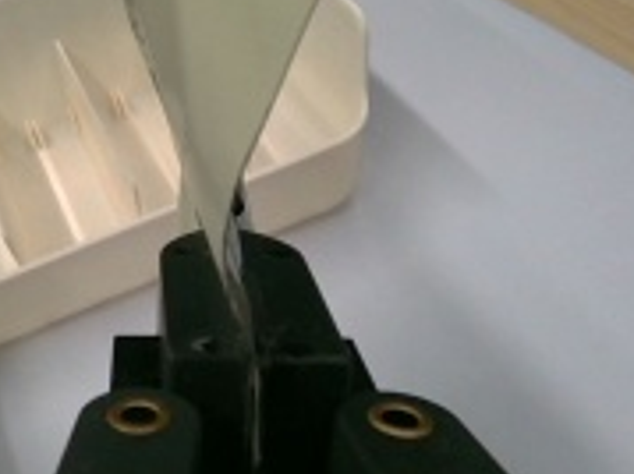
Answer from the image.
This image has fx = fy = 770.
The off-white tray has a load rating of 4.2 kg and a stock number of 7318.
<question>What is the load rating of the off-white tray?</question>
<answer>4.2 kg</answer>
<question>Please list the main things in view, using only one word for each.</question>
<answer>Gripper, sheet, tray, tabletop</answer>
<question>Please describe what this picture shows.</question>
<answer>A black gripper holds a thin, pale, flexible item in front of an off-white tray with dividers, which rests on a light grey-blue surface.</answer>
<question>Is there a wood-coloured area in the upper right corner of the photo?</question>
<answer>Yes, there is.</answer>
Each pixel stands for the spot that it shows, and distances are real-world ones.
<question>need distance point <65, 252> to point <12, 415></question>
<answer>Best guess: 8 centimeters.</answer>
